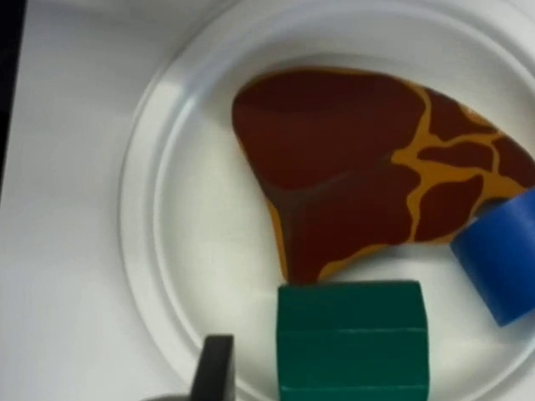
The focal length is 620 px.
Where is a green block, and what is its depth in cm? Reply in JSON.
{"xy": [354, 353], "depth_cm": 16.5}
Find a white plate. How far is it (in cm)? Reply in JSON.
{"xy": [141, 208], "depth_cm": 19.6}
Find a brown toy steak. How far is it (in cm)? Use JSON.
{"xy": [347, 141], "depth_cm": 18.6}
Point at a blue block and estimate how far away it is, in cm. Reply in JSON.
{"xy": [532, 253], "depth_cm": 17.0}
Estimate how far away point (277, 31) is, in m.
0.190
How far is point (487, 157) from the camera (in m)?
0.181
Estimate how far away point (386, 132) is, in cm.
18.4
